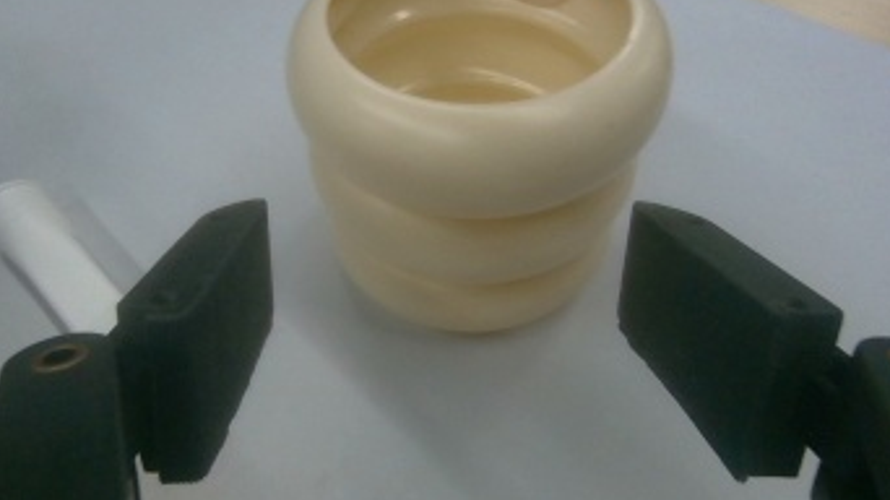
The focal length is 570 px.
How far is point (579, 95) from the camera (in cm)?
12.8
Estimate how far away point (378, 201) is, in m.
0.155
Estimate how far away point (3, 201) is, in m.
0.215
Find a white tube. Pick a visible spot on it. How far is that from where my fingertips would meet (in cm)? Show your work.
Where the fingertips would meet: at (439, 230), depth ≈ 11.2 cm
White tube: at (29, 230), depth ≈ 20.7 cm
Ahead = object depth - fingertip depth = 20.7 - 11.2 = 9.5 cm
Right of the fingertips ≈ -14.3 cm
Down from the fingertips ≈ 0.6 cm
Total distance = √(ahead² + right² + down²) = √(9.5² + (-14.3)² + 0.6²) = 17.2 cm
